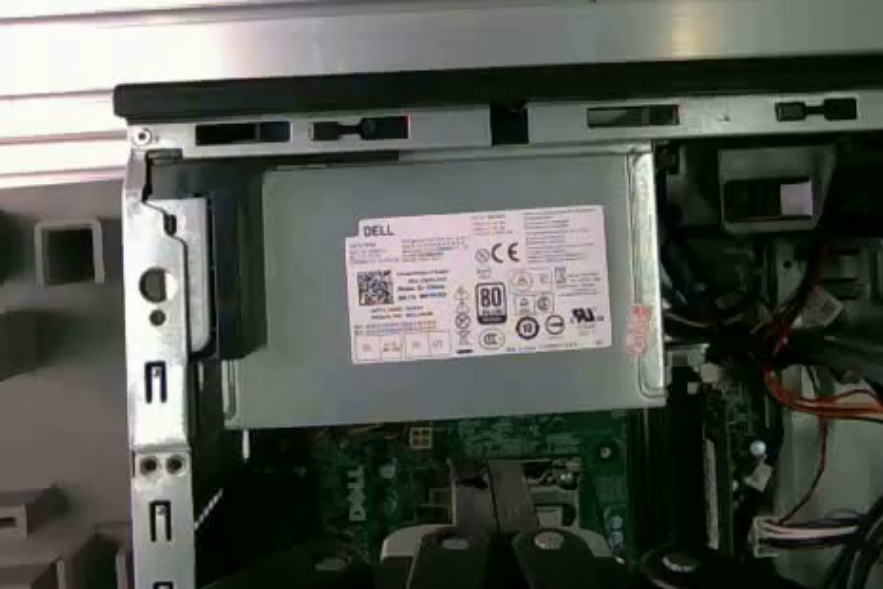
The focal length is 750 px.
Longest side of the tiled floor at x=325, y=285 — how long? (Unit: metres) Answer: not in view
